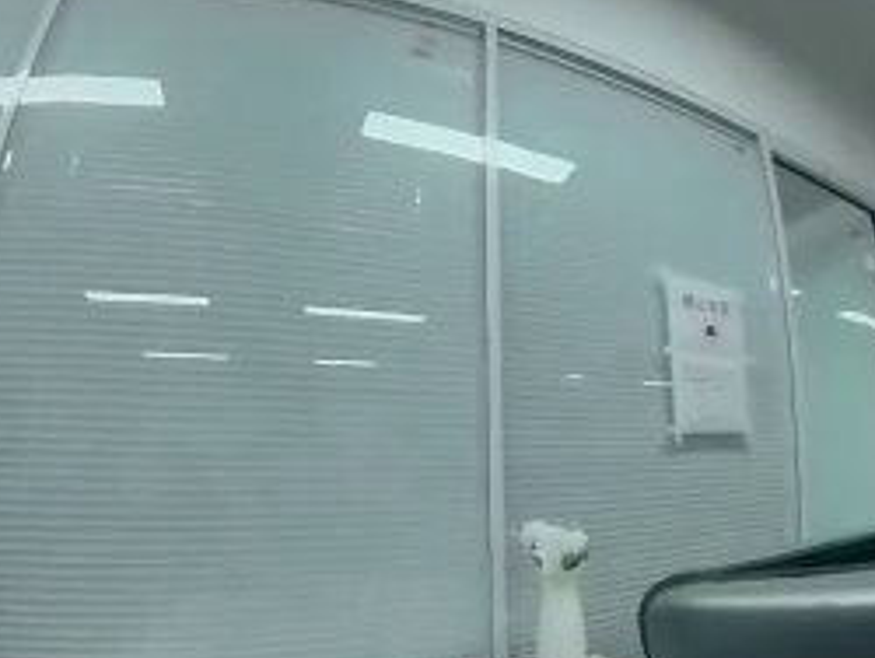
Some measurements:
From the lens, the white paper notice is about 144 cm away.
